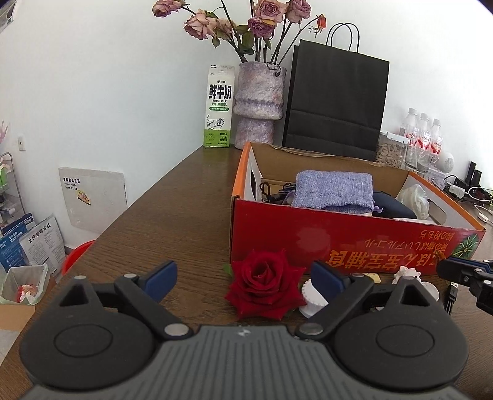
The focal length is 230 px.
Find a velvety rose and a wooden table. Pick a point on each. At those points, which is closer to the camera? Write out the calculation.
Velvety rose: pixel (265, 283), depth: about 15.2 cm
Wooden table: pixel (172, 209), depth: about 29.6 cm
Comparison: 15.2 < 29.6
Answer: velvety rose
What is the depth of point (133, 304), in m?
0.069
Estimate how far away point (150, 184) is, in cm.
80.5
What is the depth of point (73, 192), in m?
0.867
